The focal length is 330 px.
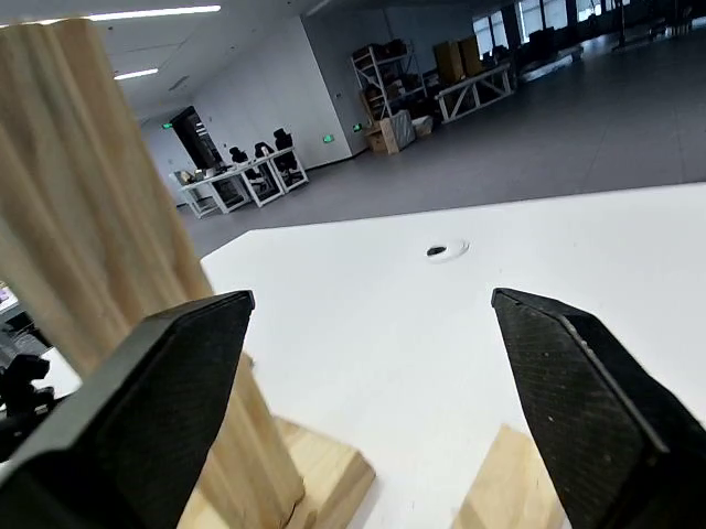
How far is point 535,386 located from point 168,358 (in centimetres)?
7.8

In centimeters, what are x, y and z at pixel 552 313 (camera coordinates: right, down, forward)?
(3.9, 0.7, 7.0)

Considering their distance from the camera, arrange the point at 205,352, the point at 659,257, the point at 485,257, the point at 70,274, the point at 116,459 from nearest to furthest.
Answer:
the point at 116,459 → the point at 205,352 → the point at 70,274 → the point at 659,257 → the point at 485,257

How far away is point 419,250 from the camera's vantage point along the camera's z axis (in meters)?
0.445

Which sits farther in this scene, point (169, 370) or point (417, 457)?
point (417, 457)

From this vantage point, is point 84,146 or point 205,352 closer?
point 205,352

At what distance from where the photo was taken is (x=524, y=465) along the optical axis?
0.576 ft

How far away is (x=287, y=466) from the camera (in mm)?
185

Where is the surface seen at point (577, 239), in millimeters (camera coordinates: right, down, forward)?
(210, -41, 335)

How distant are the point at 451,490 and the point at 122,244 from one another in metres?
0.194

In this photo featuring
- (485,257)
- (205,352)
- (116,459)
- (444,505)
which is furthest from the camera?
(485,257)

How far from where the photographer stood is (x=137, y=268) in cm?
12.1

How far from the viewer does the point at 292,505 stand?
187 mm

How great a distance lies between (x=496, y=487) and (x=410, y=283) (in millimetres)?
238

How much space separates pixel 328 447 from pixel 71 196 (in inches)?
7.26

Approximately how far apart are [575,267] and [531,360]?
27.1 centimetres

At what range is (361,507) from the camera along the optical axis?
0.194 m

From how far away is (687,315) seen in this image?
0.219 meters

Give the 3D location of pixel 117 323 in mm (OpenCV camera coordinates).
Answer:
(-87, 15, 117)

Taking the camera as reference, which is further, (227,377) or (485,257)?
(485,257)

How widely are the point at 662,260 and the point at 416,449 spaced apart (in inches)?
9.75

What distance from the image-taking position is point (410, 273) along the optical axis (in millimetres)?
404

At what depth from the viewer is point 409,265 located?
424 mm
